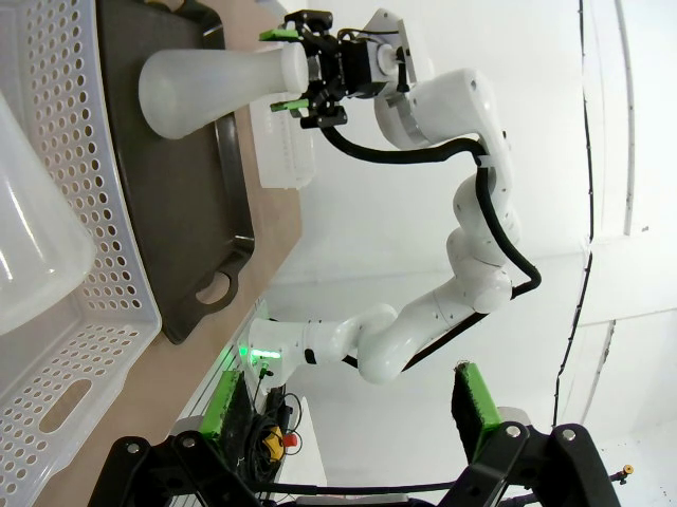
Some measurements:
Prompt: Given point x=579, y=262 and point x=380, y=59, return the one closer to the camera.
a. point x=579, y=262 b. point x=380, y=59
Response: b

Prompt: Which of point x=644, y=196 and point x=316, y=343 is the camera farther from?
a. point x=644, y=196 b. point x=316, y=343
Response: a

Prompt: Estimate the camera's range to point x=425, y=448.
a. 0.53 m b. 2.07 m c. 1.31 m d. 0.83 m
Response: b

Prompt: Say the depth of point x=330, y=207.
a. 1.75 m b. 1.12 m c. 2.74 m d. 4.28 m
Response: a

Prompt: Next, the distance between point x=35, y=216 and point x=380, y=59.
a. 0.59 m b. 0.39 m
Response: b

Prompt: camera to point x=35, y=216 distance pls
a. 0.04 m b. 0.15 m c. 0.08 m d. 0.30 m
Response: b

